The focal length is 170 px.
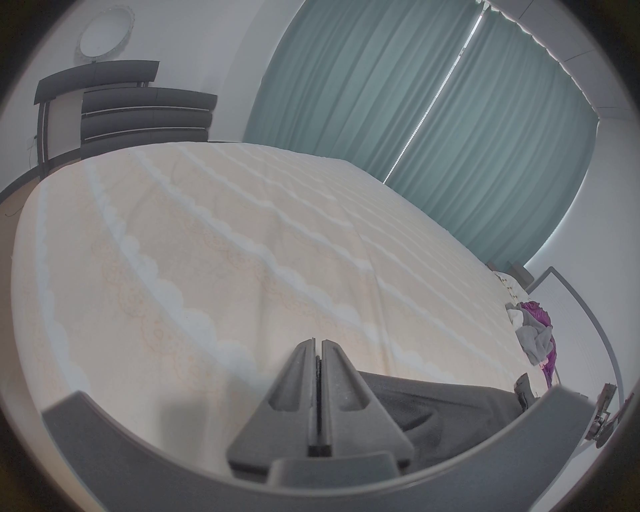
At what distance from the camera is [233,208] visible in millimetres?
176

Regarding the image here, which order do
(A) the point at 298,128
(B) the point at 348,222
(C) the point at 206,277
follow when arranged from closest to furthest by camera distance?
(C) the point at 206,277 < (B) the point at 348,222 < (A) the point at 298,128

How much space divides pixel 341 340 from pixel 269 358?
0.054 meters

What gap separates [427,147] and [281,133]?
1.433 m

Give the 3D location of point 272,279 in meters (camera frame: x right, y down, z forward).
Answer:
(-0.036, 0.018, 0.132)

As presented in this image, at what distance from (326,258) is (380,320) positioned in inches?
3.22

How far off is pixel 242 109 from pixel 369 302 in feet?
7.519

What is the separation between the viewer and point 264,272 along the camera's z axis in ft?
0.434

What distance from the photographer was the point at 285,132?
1572 millimetres

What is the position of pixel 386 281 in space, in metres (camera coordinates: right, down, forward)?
(0.083, 0.031, 0.202)

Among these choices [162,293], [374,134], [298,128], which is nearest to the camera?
[162,293]

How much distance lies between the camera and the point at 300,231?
7.80 inches

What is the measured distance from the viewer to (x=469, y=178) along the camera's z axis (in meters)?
1.021

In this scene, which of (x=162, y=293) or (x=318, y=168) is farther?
(x=318, y=168)

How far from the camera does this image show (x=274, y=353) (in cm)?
9.3

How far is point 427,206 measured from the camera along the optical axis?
1.261 m

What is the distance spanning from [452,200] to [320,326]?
1.573 metres

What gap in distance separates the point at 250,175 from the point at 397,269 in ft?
0.897

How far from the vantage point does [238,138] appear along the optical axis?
1.720 metres

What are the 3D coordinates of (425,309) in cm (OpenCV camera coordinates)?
(14.0, 7.0, 20.0)

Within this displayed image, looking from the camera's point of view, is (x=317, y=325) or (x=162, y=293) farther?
(x=317, y=325)

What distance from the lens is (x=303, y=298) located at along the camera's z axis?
132 millimetres

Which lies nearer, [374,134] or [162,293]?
[162,293]
